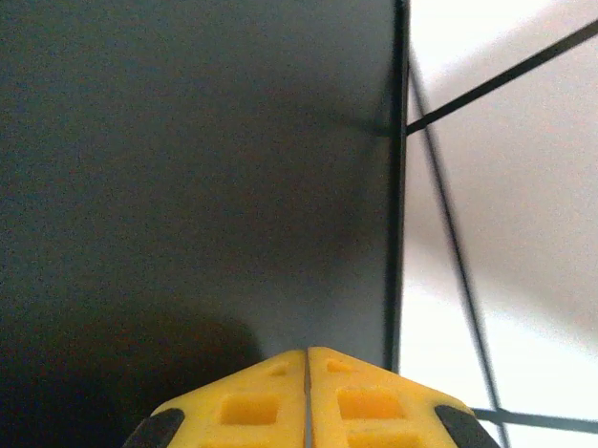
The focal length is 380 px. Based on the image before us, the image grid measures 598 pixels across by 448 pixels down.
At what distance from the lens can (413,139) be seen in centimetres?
14.0

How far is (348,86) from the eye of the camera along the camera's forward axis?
0.404 feet

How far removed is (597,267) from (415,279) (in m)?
0.055

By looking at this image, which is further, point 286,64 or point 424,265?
point 424,265

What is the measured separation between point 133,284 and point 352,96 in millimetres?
90

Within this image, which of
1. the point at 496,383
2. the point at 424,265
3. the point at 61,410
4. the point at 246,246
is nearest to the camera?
the point at 61,410

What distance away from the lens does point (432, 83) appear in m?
0.134

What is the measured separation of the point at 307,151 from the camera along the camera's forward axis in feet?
0.356

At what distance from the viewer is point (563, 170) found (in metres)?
0.103

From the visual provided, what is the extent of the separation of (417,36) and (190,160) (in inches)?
4.10

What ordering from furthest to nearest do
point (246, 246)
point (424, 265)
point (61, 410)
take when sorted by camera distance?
point (424, 265), point (246, 246), point (61, 410)

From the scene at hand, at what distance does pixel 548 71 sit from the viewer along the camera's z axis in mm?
106

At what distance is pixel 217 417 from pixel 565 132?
4.39 inches

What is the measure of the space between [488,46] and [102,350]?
0.441 feet

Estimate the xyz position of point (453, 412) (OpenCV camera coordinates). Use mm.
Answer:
(25, 31, 61)

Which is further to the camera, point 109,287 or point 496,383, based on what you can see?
point 496,383

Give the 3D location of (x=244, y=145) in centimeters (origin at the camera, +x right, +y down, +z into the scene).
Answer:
(-1.3, -1.9, 9.3)

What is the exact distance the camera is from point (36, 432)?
61 mm

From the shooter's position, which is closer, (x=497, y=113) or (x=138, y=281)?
(x=138, y=281)

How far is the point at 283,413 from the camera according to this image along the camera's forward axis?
62 mm

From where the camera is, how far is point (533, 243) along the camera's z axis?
0.108 metres

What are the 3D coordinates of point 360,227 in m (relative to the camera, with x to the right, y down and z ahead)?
(0.020, 0.001, 0.125)
